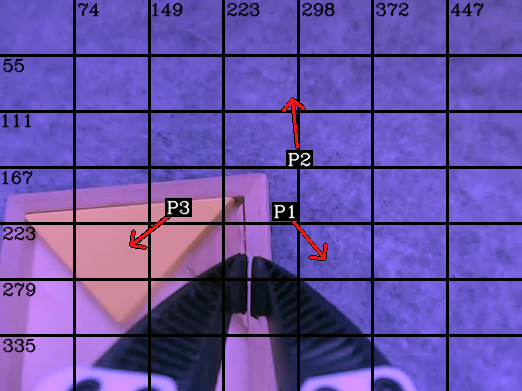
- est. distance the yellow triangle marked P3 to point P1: 3.2 inches
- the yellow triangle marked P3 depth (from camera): 6.1 inches
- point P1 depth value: 5.9 inches
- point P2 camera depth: 6.7 inches
